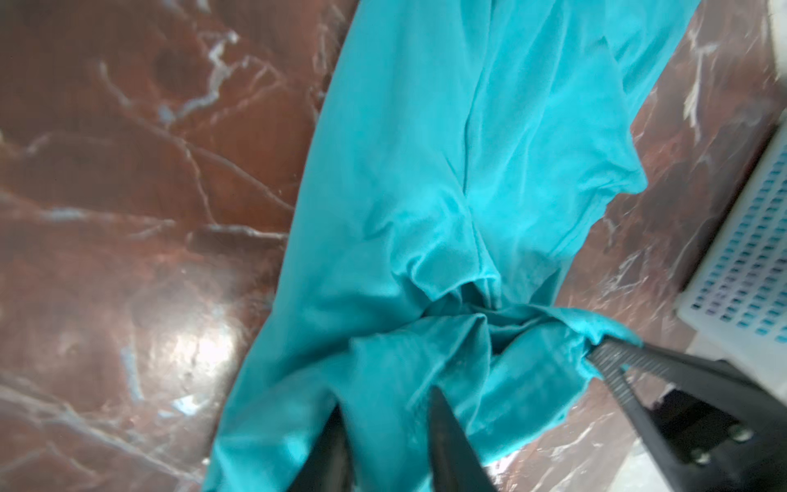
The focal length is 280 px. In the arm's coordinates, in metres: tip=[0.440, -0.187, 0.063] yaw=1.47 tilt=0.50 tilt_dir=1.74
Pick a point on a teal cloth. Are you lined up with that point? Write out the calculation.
Teal cloth: pixel (471, 162)
Where the gripper would land: (340, 321)
Offset right in the picture ≈ 0.062 m
Offset up in the picture ≈ 0.071 m
Picture right, in the arm's axes = (cos(yaw), sin(yaw)) = (cos(1.47), sin(1.47)) = (0.101, 0.995)
Picture up, in the arm's axes = (-sin(yaw), cos(yaw)) = (-0.995, 0.101)
Move = offset right * picture right + offset up * picture up = 0.062 * (0.101, 0.995) + 0.071 * (-0.995, 0.101) = (-0.064, 0.069) m
Target = tip + move = (0.440, -0.187) + (-0.064, 0.069) = (0.376, -0.118) m
Length of the move = sqrt((-0.064)^2 + 0.069^2) = 0.094 m
Lined up (within 0.02 m)? 0.094 >= 0.02, so no
